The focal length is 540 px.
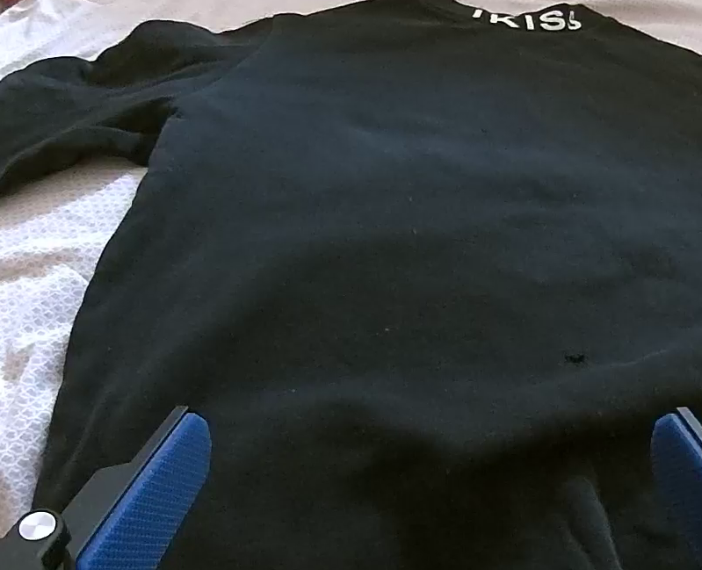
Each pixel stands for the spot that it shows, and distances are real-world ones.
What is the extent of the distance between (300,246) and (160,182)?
72mm

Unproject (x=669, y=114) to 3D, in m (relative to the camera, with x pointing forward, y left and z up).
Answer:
(0.290, -0.200, 0.110)

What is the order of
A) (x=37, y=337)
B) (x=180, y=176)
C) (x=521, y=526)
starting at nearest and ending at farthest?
1. (x=521, y=526)
2. (x=37, y=337)
3. (x=180, y=176)

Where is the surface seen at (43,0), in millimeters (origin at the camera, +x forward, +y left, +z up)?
(425, 321, 276)

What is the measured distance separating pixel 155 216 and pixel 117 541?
160 millimetres

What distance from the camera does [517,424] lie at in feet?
0.503

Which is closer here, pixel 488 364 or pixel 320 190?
pixel 488 364

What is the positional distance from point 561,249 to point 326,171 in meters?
0.110

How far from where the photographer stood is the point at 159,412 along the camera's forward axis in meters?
0.165

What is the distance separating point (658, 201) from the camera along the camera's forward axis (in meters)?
0.235

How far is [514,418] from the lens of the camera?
0.510 ft

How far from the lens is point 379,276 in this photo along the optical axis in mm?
202

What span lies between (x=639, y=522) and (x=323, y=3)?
410mm

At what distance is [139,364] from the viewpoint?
0.174m

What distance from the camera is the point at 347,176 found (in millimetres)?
240

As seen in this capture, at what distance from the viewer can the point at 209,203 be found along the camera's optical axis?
0.738 feet

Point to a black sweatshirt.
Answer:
(469, 253)

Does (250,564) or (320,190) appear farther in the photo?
(320,190)
